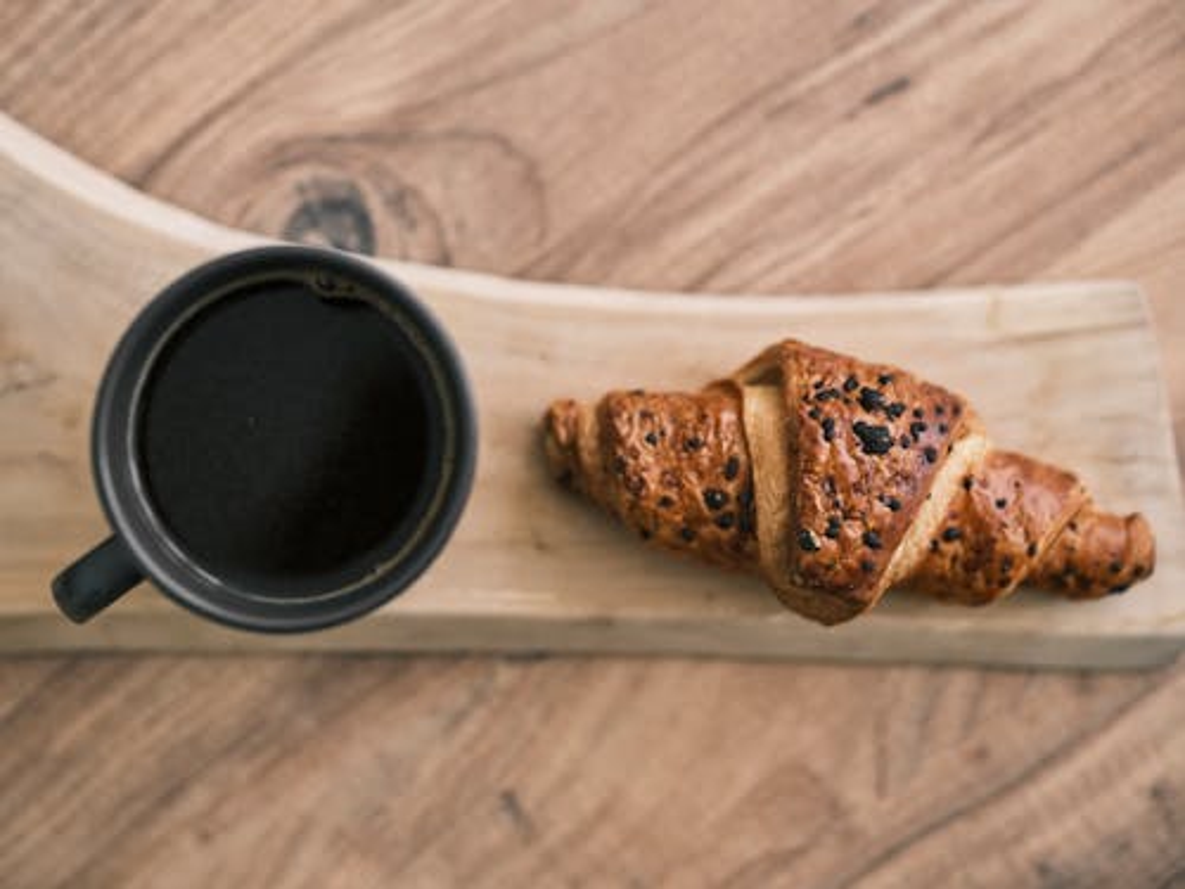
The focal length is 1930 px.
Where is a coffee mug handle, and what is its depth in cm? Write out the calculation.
Position in the image: (95, 579)
Edge pixels: (60, 608), (129, 553)
Span in the image = sqrt((129 - 60)^2 + (608 - 553)^2) = 88 px
Real span ≈ 1.9 cm
Depth = focal length * real span / span in the image = 1930 * 1.9 / 88 = 41.7 cm
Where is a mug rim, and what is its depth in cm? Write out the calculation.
Position in the image: (138, 501)
Edge pixels: (114, 529), (451, 344)
Span in the image = sqrt((451 - 114)^2 + (529 - 344)^2) = 384 px
Real span ≈ 8.7 cm
Depth = focal length * real span / span in the image = 1930 * 8.7 / 384 = 43.7 cm
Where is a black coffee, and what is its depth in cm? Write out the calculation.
Position in the image: (287, 439)
Edge pixels: (278, 283), (297, 593)
Span in the image = sqrt((297 - 278)^2 + (593 - 283)^2) = 311 px
Real span ≈ 7.3 cm
Depth = focal length * real span / span in the image = 1930 * 7.3 / 311 = 45.3 cm
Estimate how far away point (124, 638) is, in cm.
51.7
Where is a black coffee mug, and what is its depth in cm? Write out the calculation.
Position in the image: (276, 446)
Edge pixels: (67, 612), (432, 318)
Span in the image = sqrt((432 - 67)^2 + (612 - 318)^2) = 469 px
Real span ≈ 11.0 cm
Depth = focal length * real span / span in the image = 1930 * 11.0 / 469 = 45.3 cm
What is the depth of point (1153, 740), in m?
0.545
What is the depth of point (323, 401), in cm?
45.4
